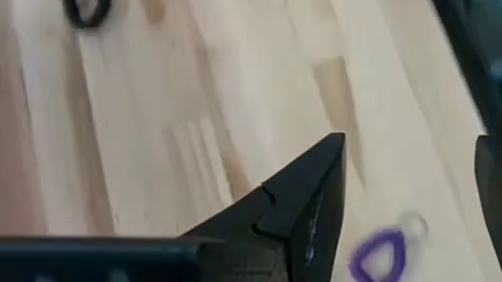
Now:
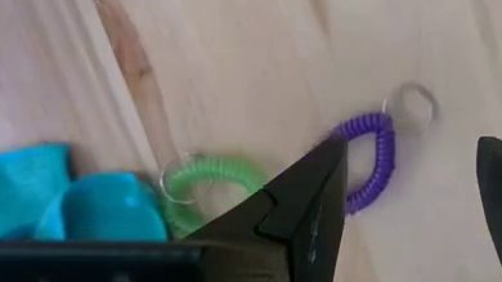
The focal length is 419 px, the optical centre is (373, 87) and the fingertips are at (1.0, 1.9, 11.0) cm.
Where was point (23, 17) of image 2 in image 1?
[174, 169]
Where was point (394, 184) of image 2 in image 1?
[405, 278]
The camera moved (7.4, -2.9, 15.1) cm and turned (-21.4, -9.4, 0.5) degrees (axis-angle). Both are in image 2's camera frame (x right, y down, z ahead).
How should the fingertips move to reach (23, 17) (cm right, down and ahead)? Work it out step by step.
Same point in image 1: (174, 169)
Lens distortion: small
With the camera's turn undone = (174, 169) rotated by (21.4, 9.4, -0.5) degrees = (254, 11)
Disparity in x = 254 - 23 = 231 px
Pixels from centre = 254 - 373 = -119 px
Depth = (focal length * move right - pixels from centre * move ahead) / disparity = (419 * 7.4 - (-119) * 15.1) / 231 = (3100.6 - (-1796.9)) / 231 = 4897.5 / 231 = 21.2 cm
Right of the camera ≈ -17.9 cm
Down from the camera ≈ -3.6 cm
Offset = (right, down, depth) - fingertips = (-17.9, -3.6, 21.2) - (1.0, 1.9, 11.0) = (-18.9, -5.5, 10.2) cm
Between the fingers? no
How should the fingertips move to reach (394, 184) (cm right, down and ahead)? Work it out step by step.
Same point in image 1: (405, 278)
Lens distortion: small
With the camera's turn undone = (405, 278) rotated by (21.4, 9.4, -0.5) degrees = (471, 111)
Disparity in x = 471 - 394 = 77 px
Pixels from centre = 471 - 373 = 98 px
Depth = (focal length * move right - pixels from centre * move ahead) / disparity = (419 * 7.4 - 98 * 15.1) / 77 = (3100.6 - 1479.8) / 77 = 1620.8 / 77 = 21.0 cm
Right of the camera = (x - centre x) * depth / focal length = (394 - 373) * 21.0 / 419 = 1.1 cm
Down from the camera = (y - centre y) * depth / focal length = (184 - 87) * 21.0 / 419 = 4.9 cm
Offset = (right, down, depth) - fingertips = (1.1, 4.9, 21.0) - (1.0, 1.9, 11.0) = (0.1, 3.0, 10.0) cm
Between the fingers? no
